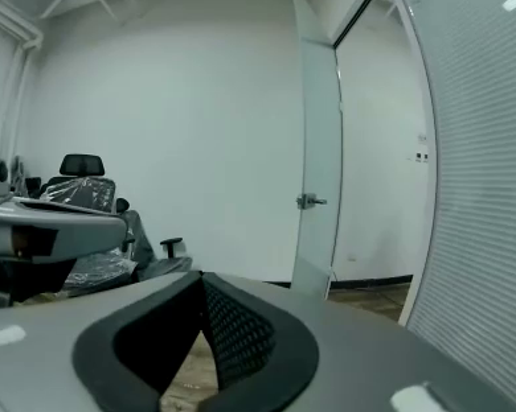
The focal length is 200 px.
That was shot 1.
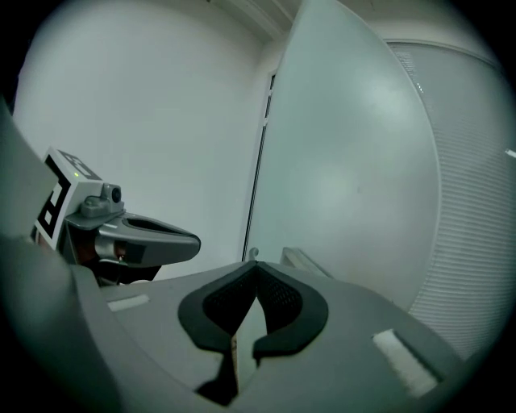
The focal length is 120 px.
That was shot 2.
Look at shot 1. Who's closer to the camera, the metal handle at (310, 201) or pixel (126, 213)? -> The closer one is the metal handle at (310, 201).
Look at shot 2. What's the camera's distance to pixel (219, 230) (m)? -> It's about 0.83 meters away.
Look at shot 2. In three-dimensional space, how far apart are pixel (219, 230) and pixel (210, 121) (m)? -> It comes to 0.77 meters.
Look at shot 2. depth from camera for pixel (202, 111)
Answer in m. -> 0.69 meters.
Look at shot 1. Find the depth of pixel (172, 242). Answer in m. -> It's 1.67 meters away.
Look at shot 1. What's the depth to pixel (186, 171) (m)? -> 1.66 meters or so.
